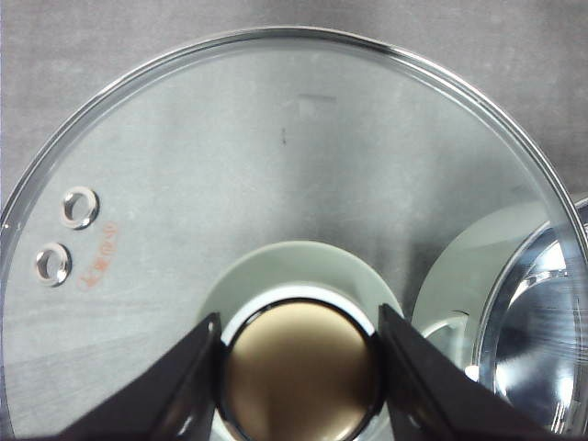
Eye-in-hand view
Question: Which is at less depth: the surface at (473, 14) or the surface at (311, 376)?
Answer: the surface at (311, 376)

Question: distance camera the surface at (253, 21)
Roughly is fine. Don't use digits.
Answer: forty-one centimetres

Question: Estimate the distance that separates the surface at (473, 14) and the surface at (184, 220). Roughly is fine. Don't use digits.
Answer: thirty-five centimetres

Question: Is the surface at (211, 336) set back farther from the camera than the surface at (322, 163)? True or false?
Answer: false

Question: what is distance of the surface at (184, 220) to the camera
Roughly is fine. Don't use digits.
Answer: thirty-eight centimetres

Question: Tell me how far into the scene the surface at (489, 157) sits, measured from the camera. Roughly is fine. Don't use digits.
Answer: forty centimetres

Question: Determine the distance from the surface at (311, 376) to the surface at (253, 21). Roughly is fine. Don't use digits.
Answer: forty centimetres

